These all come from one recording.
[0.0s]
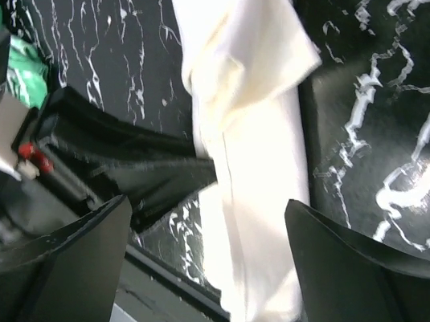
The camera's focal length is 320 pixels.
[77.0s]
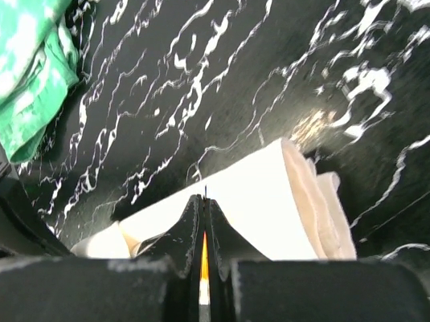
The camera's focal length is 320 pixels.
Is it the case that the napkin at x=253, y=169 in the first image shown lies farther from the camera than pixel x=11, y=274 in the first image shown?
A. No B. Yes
B
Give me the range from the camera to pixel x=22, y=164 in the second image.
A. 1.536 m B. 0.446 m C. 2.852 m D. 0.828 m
B
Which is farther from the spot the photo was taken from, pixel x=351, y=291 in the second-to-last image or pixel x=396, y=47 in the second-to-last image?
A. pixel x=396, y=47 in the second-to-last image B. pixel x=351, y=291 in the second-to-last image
A
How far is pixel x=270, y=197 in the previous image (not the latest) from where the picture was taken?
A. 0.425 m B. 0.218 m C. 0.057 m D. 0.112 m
B
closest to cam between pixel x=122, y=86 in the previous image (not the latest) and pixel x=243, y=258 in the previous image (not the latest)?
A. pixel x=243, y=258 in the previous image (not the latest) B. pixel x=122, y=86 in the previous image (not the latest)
A
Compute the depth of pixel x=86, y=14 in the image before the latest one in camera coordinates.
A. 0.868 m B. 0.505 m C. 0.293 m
C
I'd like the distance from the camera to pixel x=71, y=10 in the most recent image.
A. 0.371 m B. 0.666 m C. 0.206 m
A
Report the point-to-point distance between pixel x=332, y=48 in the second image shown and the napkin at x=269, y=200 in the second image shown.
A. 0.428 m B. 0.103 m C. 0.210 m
B
